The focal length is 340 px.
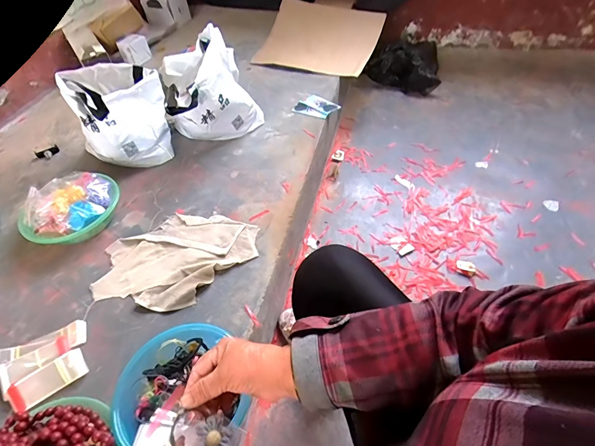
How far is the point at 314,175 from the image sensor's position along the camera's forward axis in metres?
1.103

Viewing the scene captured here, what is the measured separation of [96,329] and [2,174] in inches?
30.26

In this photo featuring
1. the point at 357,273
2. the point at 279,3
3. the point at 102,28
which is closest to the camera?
the point at 357,273

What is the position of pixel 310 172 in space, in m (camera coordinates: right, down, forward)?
(0.041, -0.157, 1.062)

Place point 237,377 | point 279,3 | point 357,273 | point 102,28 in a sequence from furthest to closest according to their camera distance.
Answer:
point 279,3 → point 102,28 → point 357,273 → point 237,377

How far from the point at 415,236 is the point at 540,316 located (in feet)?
2.763

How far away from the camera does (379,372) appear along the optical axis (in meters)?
0.341

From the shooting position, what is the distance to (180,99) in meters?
0.956

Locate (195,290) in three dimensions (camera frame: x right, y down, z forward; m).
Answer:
(-0.229, 0.152, 0.769)

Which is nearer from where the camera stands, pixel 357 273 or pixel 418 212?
pixel 357 273

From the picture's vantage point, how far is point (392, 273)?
991 mm

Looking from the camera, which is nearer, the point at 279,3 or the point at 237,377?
the point at 237,377

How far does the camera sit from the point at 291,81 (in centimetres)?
143.9

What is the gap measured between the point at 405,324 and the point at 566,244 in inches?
37.58

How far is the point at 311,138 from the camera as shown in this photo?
115.2 cm

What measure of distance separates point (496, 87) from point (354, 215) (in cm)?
107.3

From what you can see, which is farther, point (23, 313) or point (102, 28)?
point (102, 28)

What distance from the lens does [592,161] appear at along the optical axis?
1.260 m

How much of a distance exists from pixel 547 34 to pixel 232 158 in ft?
5.824

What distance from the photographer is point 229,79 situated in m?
1.090

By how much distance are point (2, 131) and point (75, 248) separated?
81.8 centimetres

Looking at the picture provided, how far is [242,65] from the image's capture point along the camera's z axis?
5.143 feet

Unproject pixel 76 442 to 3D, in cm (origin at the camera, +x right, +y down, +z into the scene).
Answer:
(-31.8, 31.7, 49.4)
